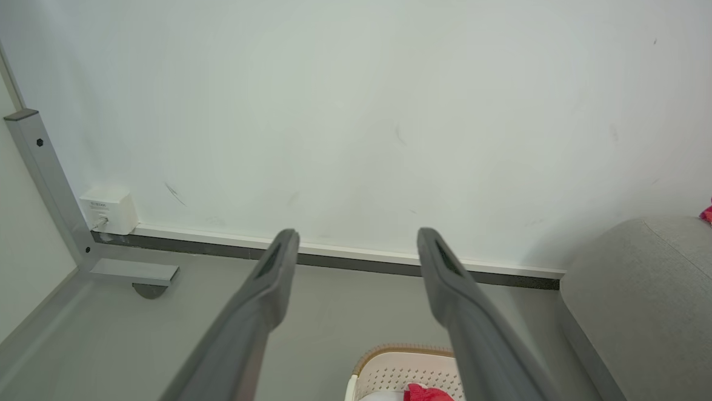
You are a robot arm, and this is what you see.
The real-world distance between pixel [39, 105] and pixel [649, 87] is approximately 118 cm.
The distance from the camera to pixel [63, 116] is 57 cm.
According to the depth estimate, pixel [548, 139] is 60 cm from the camera.
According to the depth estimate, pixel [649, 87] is 54 cm from the camera.
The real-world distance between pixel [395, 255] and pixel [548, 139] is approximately 41 cm.
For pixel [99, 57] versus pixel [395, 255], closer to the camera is pixel [99, 57].
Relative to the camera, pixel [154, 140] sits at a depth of 60 cm.
